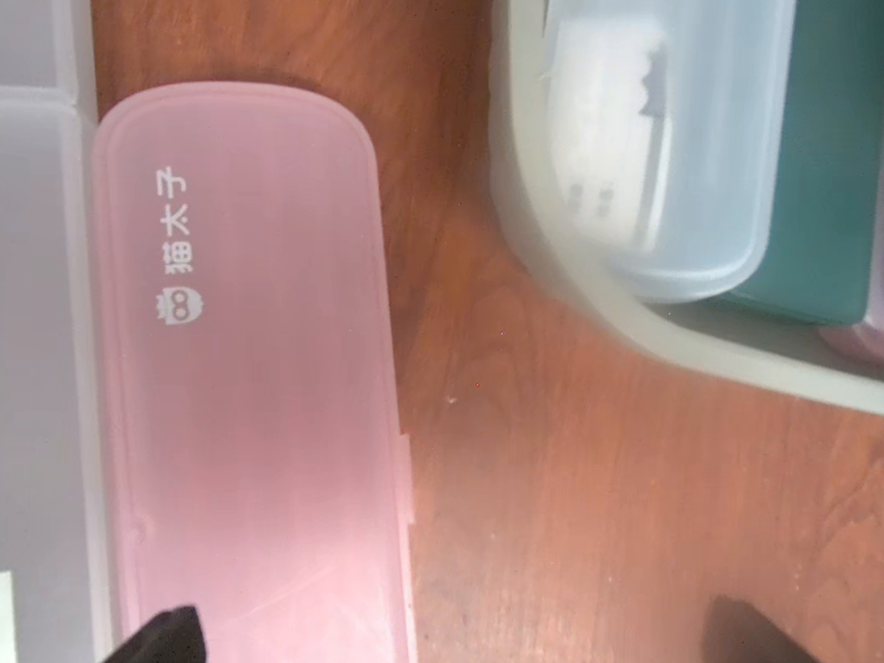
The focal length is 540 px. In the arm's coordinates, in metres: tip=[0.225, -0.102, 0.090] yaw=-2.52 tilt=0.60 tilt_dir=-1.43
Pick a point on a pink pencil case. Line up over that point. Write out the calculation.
Pink pencil case: pixel (246, 350)
Spot straight below the gripper: (389, 514)
Offset right in the picture ≈ -0.040 m
Offset up in the picture ≈ 0.045 m
Picture right, in the arm's axes = (cos(yaw), sin(yaw)) = (cos(-2.52), sin(-2.52)) = (-0.813, -0.582)
Picture up, in the arm's axes = (-sin(yaw), cos(yaw)) = (0.582, -0.813)
Move = offset right × picture right + offset up × picture up = -0.040 × (-0.813, -0.582) + 0.045 × (0.582, -0.813) = (0.059, -0.013) m
Target = tip + move = (0.225, -0.102) + (0.059, -0.013) = (0.284, -0.115) m
Distance to move = √(0.059² + (-0.013)²) = 0.060 m
Lined up already (within 0.02 m)? 0.060 ≥ 0.02, so no
